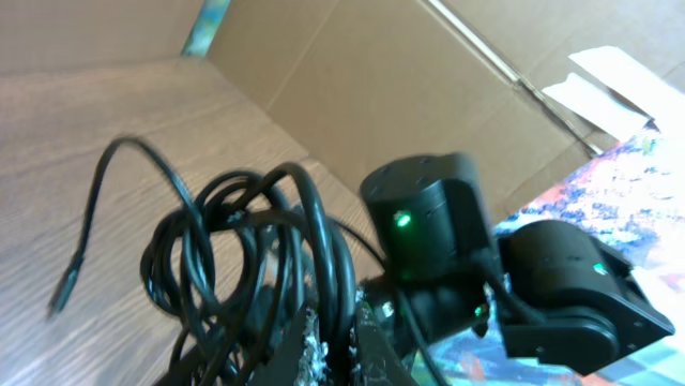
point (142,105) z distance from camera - 64.6 cm
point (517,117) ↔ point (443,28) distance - 23.1 cm
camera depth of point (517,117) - 69.9 cm
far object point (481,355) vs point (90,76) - point (481,355)
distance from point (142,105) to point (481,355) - 105.0 cm
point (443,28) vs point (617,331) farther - point (443,28)
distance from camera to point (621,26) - 58.7 cm
